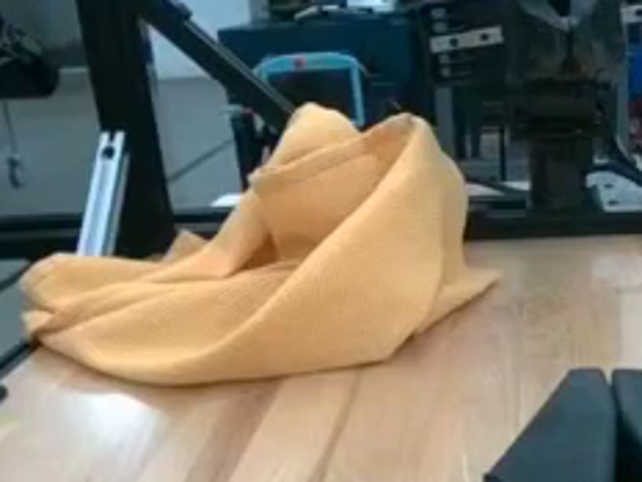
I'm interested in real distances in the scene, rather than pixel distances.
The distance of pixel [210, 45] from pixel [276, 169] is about 15.1 cm.
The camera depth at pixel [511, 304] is 60.7 cm.
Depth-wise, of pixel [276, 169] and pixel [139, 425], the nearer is pixel [139, 425].
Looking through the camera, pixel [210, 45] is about 75.4 cm away.
